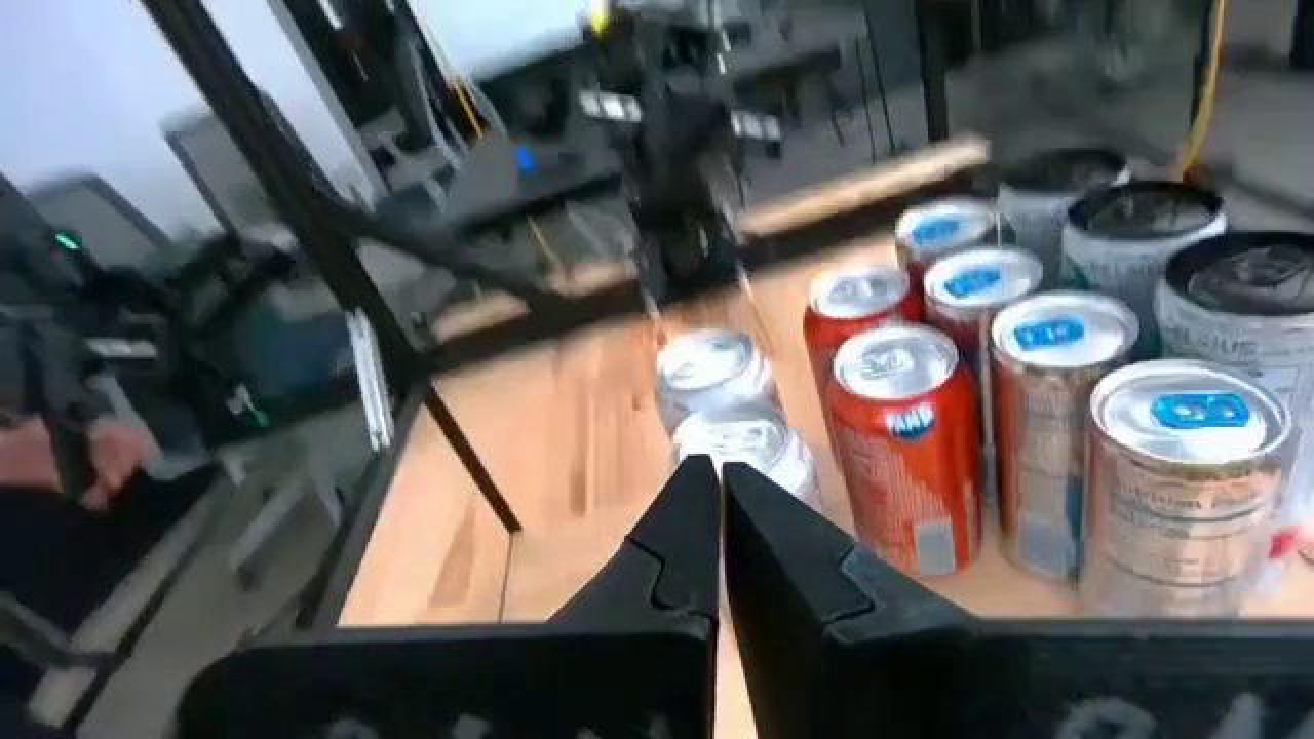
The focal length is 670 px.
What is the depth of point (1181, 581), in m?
0.23
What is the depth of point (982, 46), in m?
3.28
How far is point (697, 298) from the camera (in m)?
0.76
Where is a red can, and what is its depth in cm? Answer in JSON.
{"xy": [900, 397], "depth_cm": 28.1}
